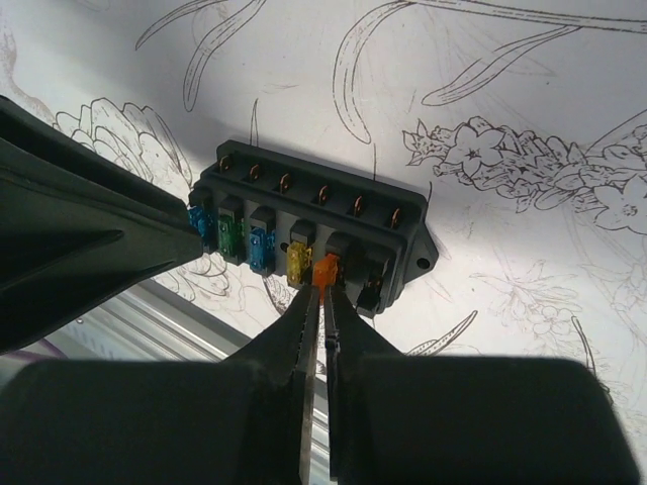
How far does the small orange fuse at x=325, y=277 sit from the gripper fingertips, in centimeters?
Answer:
0.9 centimeters
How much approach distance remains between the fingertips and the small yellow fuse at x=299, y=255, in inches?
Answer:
0.4 inches
